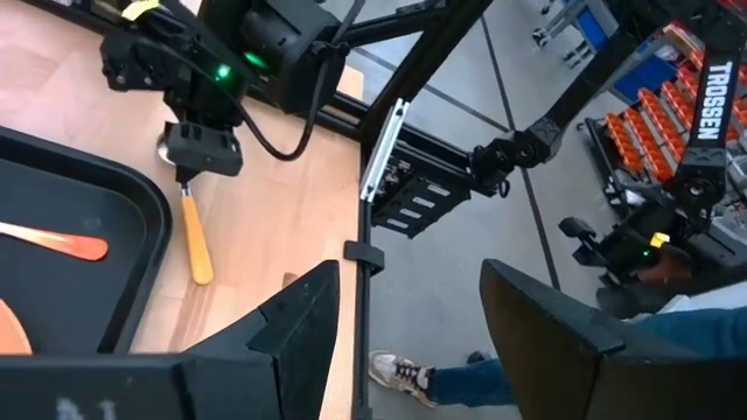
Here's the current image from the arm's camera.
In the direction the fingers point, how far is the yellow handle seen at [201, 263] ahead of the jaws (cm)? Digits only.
24.3
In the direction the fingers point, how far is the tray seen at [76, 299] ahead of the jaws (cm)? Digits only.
17.3
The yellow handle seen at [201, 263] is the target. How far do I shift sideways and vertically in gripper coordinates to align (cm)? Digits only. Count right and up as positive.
[-18.8, -12.1]
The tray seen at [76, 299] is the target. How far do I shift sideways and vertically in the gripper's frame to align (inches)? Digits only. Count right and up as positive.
[-10.4, -4.7]
